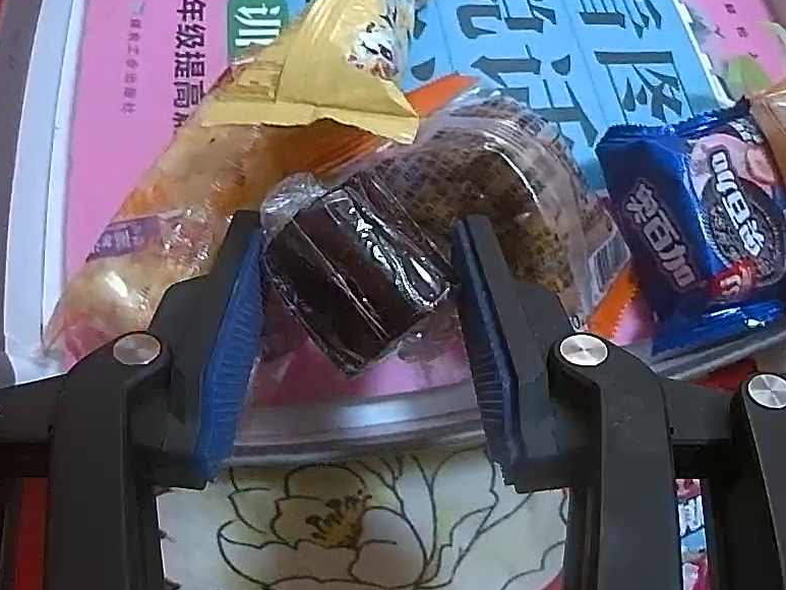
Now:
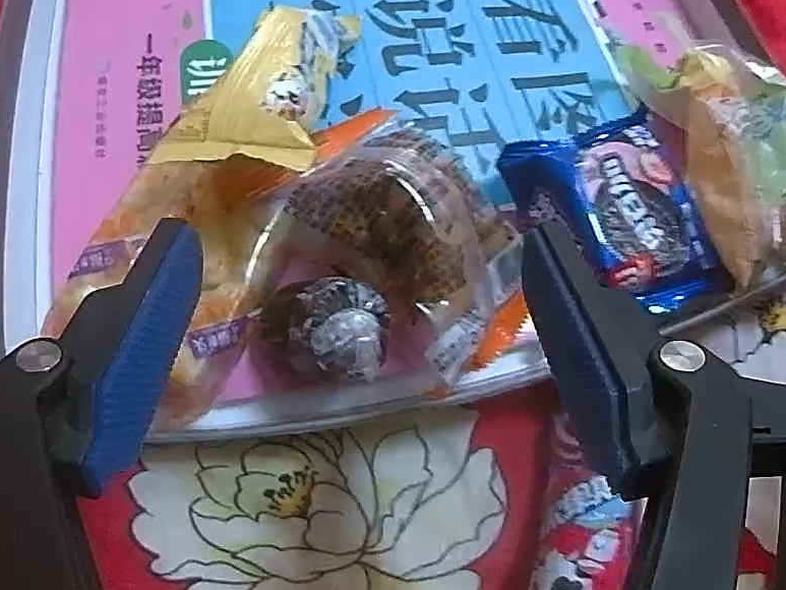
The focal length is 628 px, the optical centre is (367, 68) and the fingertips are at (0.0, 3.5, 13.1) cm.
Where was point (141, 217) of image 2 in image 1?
[181, 187]
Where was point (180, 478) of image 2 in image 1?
[210, 500]
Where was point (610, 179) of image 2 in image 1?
[717, 175]
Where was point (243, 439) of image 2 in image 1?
[288, 459]
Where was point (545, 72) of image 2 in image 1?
[629, 48]
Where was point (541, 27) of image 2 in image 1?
out of view
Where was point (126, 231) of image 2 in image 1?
[161, 204]
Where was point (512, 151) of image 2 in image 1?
[615, 134]
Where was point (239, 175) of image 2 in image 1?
[307, 143]
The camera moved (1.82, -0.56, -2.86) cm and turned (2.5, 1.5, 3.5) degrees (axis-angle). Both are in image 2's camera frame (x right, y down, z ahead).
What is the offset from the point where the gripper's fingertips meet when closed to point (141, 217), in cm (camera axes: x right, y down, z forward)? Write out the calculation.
In image 1: (181, 187)
Lens distortion: too large to triangulate
Depth by eye: about 15.7 cm
Right of the camera: about -6.0 cm
Down from the camera: about 4.0 cm
From the fingertips = (right, down, depth) - fingertips = (-6.0, 4.0, 15.7) - (0.0, 3.5, 13.1) = (-6.0, 0.5, 2.6) cm
Between the fingers? no
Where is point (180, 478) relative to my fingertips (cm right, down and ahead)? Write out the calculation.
In image 1: (210, 500)
Lens distortion: large, but it mostly cancels out here
With the camera's turn undone = (210, 500) rotated by (-2.5, -1.5, -3.5) degrees = (216, 554)
Disparity in y = 554 - 478 = 76 px
Pixels from centre = 554 - 68 = 486 px
Depth = (focal length * move down - pixels from centre * move ahead) / disparity = (628 * (-0.56) - 486 * (-2.86)) / 76 = (-351.68 - (-1389.96)) / 76 = 1038.28 / 76 = 13.7 cm
Right of the camera: about -5.0 cm
Down from the camera: about 11.0 cm
From the fingertips = (right, down, depth) - fingertips = (-5.0, 11.0, 13.7) - (0.0, 3.5, 13.1) = (-5.0, 7.5, 0.6) cm
Between the fingers? no
